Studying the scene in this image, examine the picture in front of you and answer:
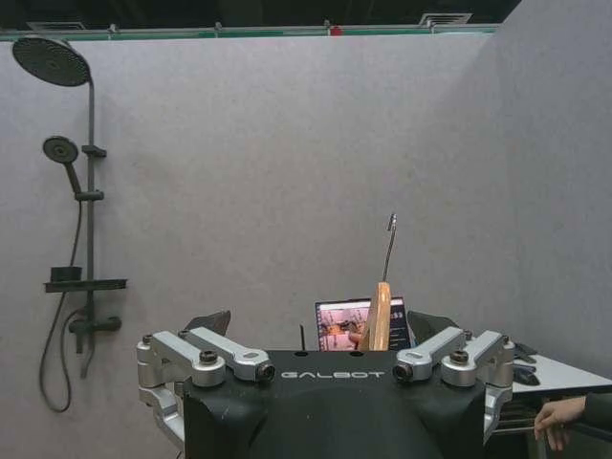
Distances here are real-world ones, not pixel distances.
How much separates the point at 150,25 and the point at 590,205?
4292mm

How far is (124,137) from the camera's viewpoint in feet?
5.28

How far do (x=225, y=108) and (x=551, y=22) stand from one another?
1312 millimetres

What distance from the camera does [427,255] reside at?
1.62m

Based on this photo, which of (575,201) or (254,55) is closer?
(575,201)

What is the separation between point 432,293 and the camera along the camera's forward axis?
5.271 feet

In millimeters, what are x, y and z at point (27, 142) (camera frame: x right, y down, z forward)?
(-1174, -387, 1587)

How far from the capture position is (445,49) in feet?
5.64

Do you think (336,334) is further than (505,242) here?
No

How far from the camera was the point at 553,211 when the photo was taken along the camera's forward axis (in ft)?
4.66

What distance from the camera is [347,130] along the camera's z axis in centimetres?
165.8

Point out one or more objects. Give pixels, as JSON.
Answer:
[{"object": "hanger", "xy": [380, 316]}]

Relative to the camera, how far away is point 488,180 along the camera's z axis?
5.472 ft

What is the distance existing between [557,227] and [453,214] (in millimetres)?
389

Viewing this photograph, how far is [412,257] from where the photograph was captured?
1.62 metres

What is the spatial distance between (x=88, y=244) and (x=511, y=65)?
1939 mm

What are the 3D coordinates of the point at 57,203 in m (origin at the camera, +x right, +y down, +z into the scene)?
(-1.028, -0.123, 1.567)
